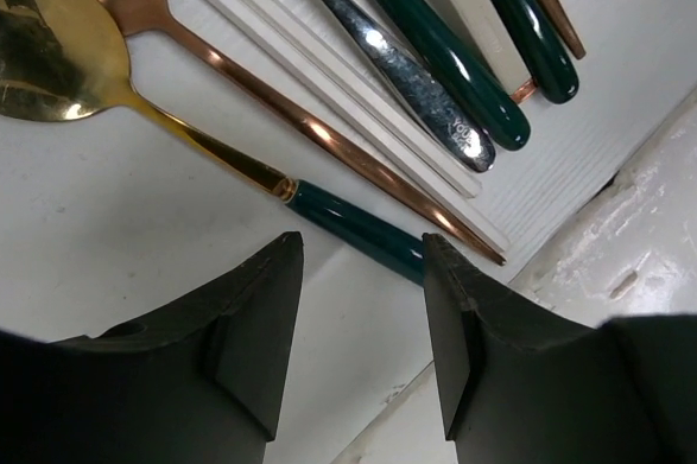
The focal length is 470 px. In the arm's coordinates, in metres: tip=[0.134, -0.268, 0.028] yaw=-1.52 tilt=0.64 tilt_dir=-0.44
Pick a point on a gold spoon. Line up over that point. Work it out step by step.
Gold spoon: pixel (61, 53)
Where the gripper would land: (347, 225)
Error right in the image ≈ -0.075 m
Error up in the image ≈ 0.060 m
Image right, in the arm's axes = (cos(yaw), sin(yaw)) = (cos(-1.52), sin(-1.52)) = (0.051, -0.999)
Image up, in the arm's axes = (-sin(yaw), cos(yaw)) = (0.999, 0.051)
Move = error right * image right + error up * image up = -0.075 * (0.051, -0.999) + 0.060 * (0.999, 0.051) = (0.056, 0.078) m
Goal = tip + move = (0.134, -0.268) + (0.056, 0.078) = (0.190, -0.190) m
Distance to move = sqrt(0.056^2 + 0.078^2) = 0.096 m
Already lined up (within 0.02 m)? 0.096 >= 0.02, so no
